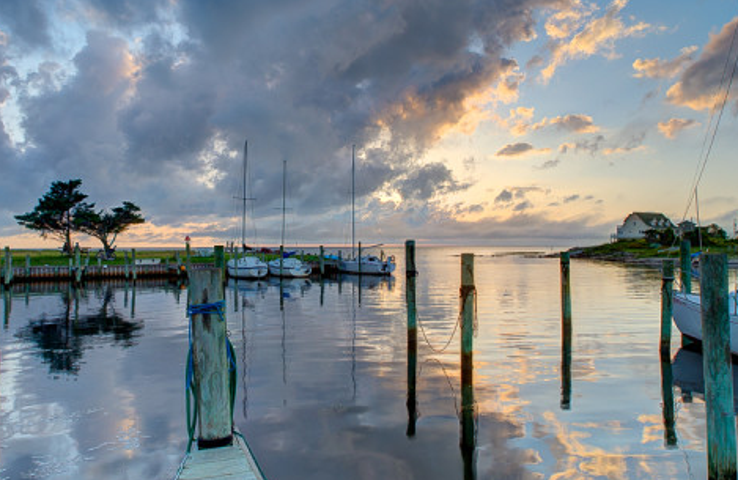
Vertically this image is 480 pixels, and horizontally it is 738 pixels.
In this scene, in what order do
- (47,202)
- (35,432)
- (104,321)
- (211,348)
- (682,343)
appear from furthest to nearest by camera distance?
(47,202), (104,321), (682,343), (35,432), (211,348)

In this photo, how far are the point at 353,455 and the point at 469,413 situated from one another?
3461mm

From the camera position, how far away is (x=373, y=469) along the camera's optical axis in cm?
874

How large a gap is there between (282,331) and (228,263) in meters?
38.4

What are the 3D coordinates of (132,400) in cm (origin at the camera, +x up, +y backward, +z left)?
(-408, -1307, 589)

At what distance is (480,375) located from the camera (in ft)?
50.7

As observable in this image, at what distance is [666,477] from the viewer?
8.27 metres

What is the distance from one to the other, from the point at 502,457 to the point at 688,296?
12905 millimetres

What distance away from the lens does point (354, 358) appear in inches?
721

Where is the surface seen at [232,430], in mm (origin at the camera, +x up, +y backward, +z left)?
(-2849, -7651, 2016)

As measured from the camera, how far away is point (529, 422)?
11071mm

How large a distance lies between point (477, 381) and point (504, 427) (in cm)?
388

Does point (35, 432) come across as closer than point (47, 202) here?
Yes

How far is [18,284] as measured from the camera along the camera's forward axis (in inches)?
2106

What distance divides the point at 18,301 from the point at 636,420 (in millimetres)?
40996

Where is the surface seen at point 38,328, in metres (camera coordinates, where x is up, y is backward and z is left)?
(-4.34, -25.26, 15.70)

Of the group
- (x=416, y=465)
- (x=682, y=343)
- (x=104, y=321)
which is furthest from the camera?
(x=104, y=321)

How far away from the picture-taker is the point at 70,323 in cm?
2690

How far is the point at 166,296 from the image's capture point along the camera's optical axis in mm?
41889

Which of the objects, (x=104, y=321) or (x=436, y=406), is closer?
(x=436, y=406)

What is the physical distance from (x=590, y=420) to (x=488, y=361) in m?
6.44

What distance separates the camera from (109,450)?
31.6ft
